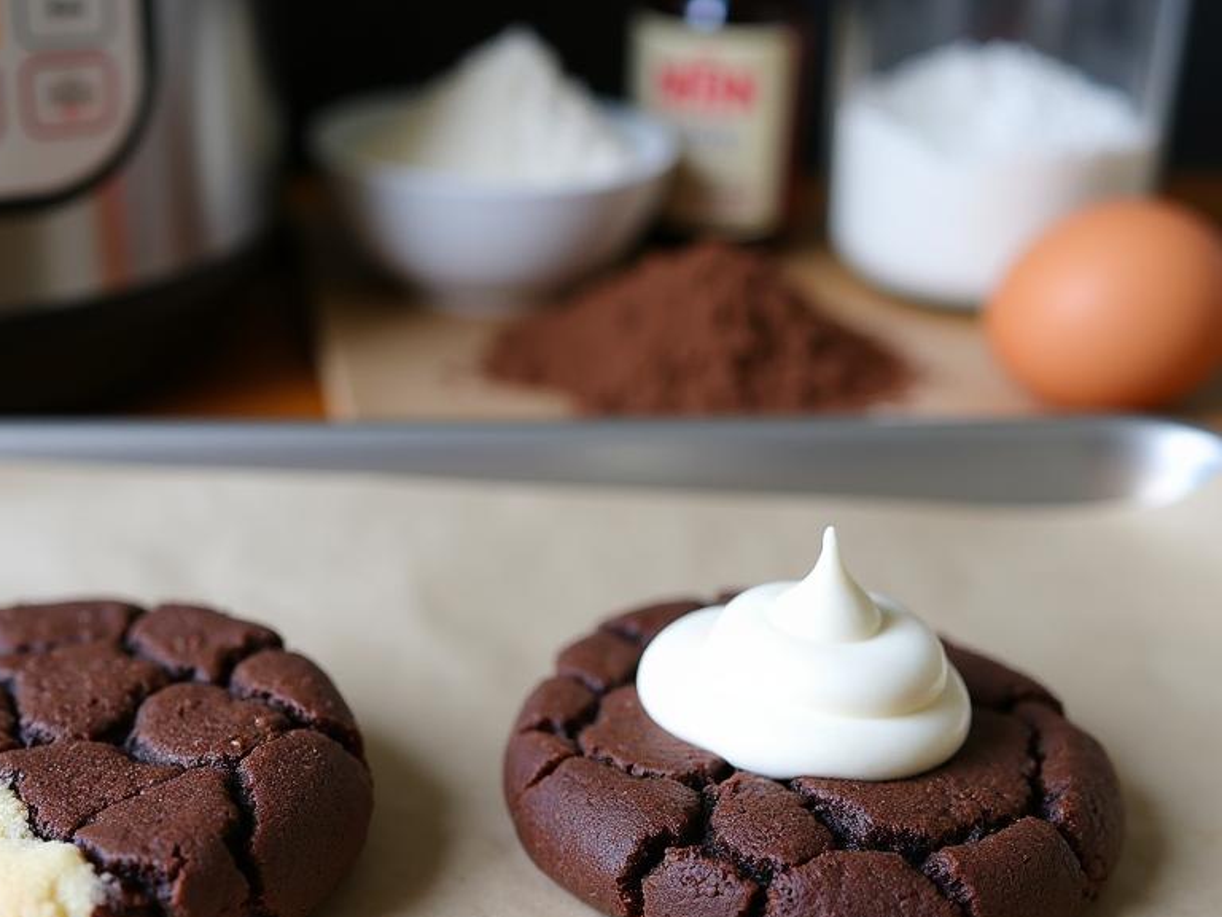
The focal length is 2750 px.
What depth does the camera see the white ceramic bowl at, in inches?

24.4 in

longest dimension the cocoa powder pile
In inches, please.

3.5 in

